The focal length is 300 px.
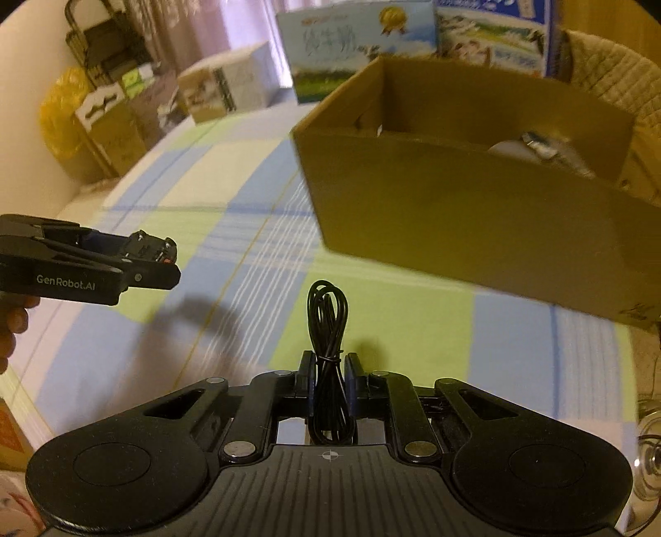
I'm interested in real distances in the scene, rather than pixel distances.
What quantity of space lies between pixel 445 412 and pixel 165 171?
58.5 centimetres

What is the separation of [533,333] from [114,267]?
0.29 metres

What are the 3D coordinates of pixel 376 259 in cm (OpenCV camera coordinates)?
(4.1, -2.4, 27.4)

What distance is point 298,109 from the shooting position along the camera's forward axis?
52.9cm

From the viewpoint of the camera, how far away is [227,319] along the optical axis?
269mm

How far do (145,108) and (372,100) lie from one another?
118.6cm

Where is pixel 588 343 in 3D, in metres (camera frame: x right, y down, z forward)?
(0.216, 0.047, 0.189)

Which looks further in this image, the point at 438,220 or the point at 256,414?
the point at 438,220

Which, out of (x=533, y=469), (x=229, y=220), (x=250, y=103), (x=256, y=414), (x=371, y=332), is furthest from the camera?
(x=250, y=103)

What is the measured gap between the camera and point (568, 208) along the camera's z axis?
0.14 m

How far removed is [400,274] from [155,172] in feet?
1.64

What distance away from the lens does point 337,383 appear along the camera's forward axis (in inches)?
4.83

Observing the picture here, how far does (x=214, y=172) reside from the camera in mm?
441

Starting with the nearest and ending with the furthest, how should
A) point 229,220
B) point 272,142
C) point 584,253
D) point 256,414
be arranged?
point 256,414 < point 584,253 < point 229,220 < point 272,142

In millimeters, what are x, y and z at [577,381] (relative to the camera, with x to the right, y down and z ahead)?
(191, 73, 175)

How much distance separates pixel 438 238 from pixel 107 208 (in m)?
0.57

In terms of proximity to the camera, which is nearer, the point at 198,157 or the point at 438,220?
the point at 438,220

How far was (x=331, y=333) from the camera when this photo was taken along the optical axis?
0.455 feet

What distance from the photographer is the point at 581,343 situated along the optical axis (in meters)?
0.19

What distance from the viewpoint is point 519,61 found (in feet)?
1.10

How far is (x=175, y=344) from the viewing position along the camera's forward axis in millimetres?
261

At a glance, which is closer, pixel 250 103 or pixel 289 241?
pixel 289 241

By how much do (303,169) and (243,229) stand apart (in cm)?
14.7
